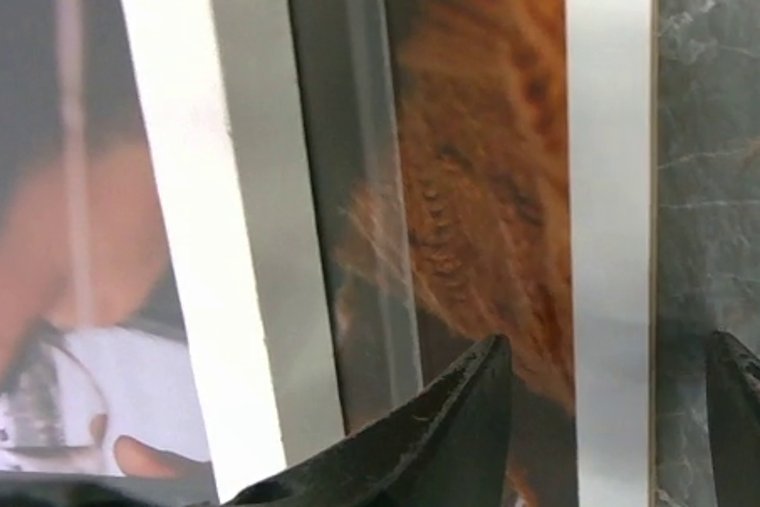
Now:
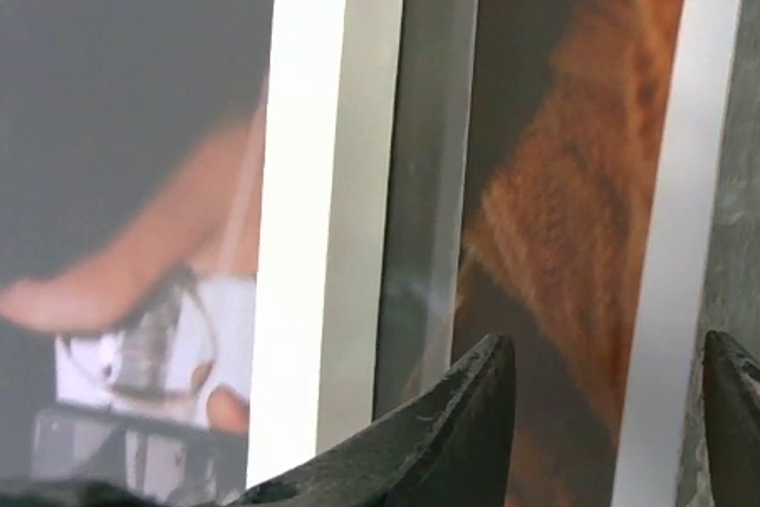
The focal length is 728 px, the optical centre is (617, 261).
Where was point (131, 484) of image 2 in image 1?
out of view
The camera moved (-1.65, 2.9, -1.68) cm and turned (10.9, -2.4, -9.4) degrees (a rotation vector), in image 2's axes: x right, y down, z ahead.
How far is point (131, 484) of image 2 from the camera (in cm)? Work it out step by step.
In image 1: out of view, so can't triangulate
Depth ~ 22.0 cm
